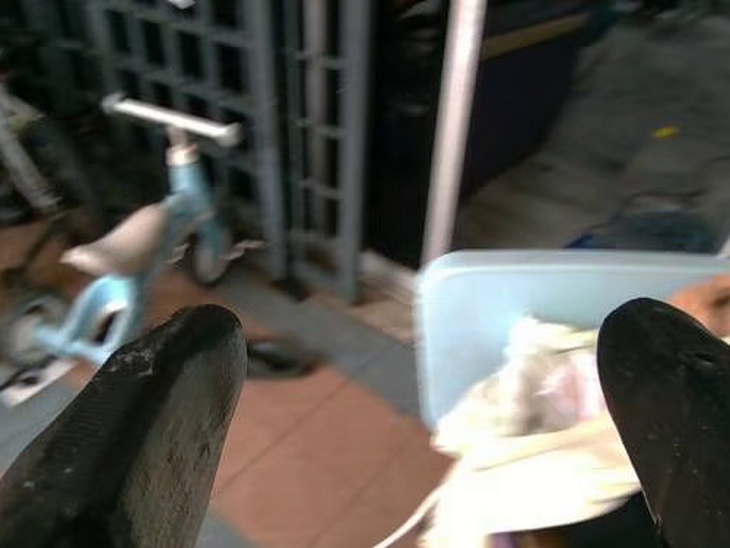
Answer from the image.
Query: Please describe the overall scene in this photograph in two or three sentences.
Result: The slightly blurred photograph shows a tiled floor beside a dark metal grille, with a small light blue child's bike standing in front of it. On the right is a pale blue plastic container with whitish, crumpled material in and over it. Two dark gripper fingers extend into the view from the lower left and lower right.
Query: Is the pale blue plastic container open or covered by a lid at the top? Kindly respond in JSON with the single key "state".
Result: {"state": "open"}
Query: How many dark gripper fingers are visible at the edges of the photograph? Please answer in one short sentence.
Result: There are two dark gripper fingers visible.
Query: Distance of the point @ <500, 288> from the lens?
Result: Approximately 48.2 cm
